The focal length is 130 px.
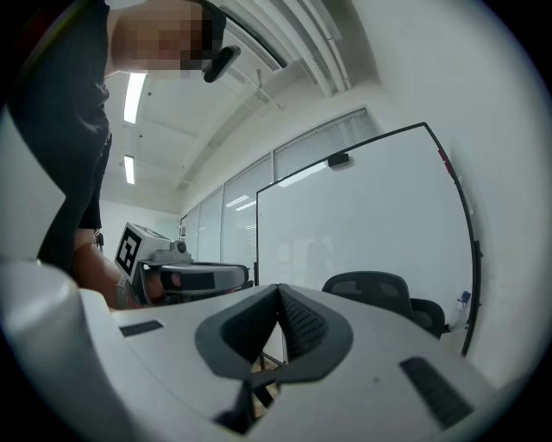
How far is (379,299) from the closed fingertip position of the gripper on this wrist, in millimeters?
472

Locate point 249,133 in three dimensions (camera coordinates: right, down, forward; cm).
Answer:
(-44.7, -140.0, 184.5)

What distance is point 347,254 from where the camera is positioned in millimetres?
561

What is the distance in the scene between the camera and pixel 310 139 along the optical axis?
1188 mm

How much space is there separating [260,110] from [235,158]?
0.929m

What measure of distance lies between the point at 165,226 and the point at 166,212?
1.428 ft

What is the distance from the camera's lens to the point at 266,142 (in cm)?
155.4

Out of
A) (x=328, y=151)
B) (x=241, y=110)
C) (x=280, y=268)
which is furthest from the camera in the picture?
(x=241, y=110)

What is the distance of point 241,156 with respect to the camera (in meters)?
1.886

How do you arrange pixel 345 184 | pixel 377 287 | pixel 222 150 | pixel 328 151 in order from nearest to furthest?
pixel 377 287
pixel 345 184
pixel 328 151
pixel 222 150

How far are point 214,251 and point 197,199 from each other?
153.6 centimetres

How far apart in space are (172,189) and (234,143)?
117.61 inches

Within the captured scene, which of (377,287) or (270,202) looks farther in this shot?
(270,202)

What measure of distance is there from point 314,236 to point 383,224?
34.5 centimetres

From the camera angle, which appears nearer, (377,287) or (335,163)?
(377,287)

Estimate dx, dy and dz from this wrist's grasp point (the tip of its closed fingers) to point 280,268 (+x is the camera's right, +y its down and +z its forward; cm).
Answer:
(2.8, 26.1, 70.9)

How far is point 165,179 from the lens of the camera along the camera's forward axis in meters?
3.092

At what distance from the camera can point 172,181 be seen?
131.18 inches

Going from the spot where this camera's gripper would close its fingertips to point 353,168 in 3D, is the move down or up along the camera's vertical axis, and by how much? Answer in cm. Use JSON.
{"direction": "up", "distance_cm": 31.6}

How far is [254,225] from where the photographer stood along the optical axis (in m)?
1.484

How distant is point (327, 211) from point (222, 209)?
1.770 metres

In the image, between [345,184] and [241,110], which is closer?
[345,184]

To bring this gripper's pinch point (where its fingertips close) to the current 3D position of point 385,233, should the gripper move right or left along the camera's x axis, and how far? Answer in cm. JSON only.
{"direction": "right", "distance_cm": 46.6}

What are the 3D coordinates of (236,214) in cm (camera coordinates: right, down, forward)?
(-56.0, -8.2, 174.3)

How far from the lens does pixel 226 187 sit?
6.731 ft

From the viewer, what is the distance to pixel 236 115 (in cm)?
186.4

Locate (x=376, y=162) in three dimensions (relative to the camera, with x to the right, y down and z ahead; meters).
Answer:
(0.474, -0.277, 0.506)
